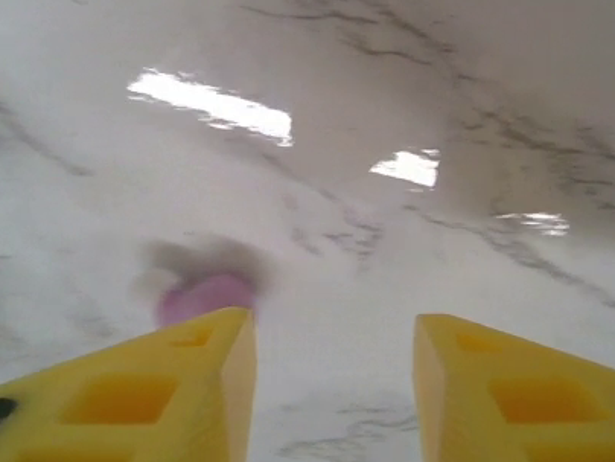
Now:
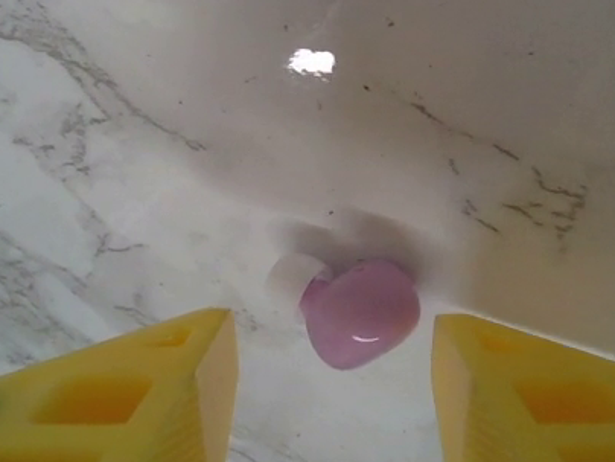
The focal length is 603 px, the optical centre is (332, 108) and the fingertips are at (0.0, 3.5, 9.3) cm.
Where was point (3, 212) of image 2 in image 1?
out of view
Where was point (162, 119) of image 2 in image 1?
[50, 146]
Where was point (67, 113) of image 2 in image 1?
out of view
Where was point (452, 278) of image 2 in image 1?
[283, 289]
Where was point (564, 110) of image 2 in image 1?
[368, 169]
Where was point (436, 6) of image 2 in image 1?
[288, 88]
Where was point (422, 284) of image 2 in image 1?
[259, 294]
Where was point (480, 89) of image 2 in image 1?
[313, 149]
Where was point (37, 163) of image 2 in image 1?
out of view
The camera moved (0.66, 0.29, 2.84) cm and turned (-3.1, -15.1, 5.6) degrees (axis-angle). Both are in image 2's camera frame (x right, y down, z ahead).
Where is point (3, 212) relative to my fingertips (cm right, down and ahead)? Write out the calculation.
Same point in image 1: out of view, so can't triangulate
Estimated depth ≈ 14.9 cm
Right of the camera = (x − centre x) × depth ÷ focal length = (3 − 332) × 14.9 ÷ 603 = -8.1 cm
Down from the camera = (y − centre y) × depth ÷ focal length = (212 − 108) × 14.9 ÷ 603 = 2.6 cm
Offset = (right, down, depth) − fingertips = (-8.1, 2.6, 14.9) − (0.0, 3.5, 9.3) = (-8.1, -0.9, 5.6) cm
Would closing now pinch that exact spot? no
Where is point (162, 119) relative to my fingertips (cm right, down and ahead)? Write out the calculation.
Same point in image 1: (50, 146)
Lens distortion: small
Without the rotation = (50, 146) rotated by (3.1, 15.1, -5.6) degrees = (229, 129)
Shift in x = 229 − 162 = 67 px
Pixels from centre = 229 − 332 = -103 px
Depth = (focal length × move right − pixels from centre × move ahead) ÷ shift = (603 × 0.66 − (-103) × 2.84) ÷ 67 = (397.98 − (-292.52)) ÷ 67 = 690.5 ÷ 67 = 10.3 cm
Right of the camera = (x − centre x) × depth ÷ focal length = (162 − 332) × 10.3 ÷ 603 = -2.9 cm
Down from the camera = (y − centre y) × depth ÷ focal length = (119 − 108) × 10.3 ÷ 603 = 0.2 cm
Offset = (right, down, depth) − fingertips = (-2.9, 0.2, 10.3) − (0.0, 3.5, 9.3) = (-2.9, -3.3, 1.0) cm
Would closing now pinch that exact spot? no
